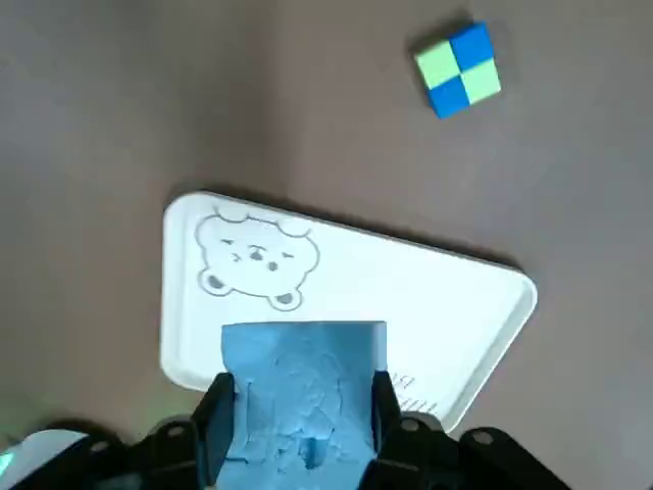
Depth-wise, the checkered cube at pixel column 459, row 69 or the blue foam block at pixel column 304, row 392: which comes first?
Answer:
the blue foam block
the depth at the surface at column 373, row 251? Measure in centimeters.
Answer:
around 31.9 centimeters
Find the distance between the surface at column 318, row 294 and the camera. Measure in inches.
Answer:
around 13.5 inches
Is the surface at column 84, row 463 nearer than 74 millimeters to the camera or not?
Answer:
no
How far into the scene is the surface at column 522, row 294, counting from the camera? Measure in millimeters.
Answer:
around 328 millimeters
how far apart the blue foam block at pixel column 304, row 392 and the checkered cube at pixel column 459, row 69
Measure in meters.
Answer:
around 0.203 meters
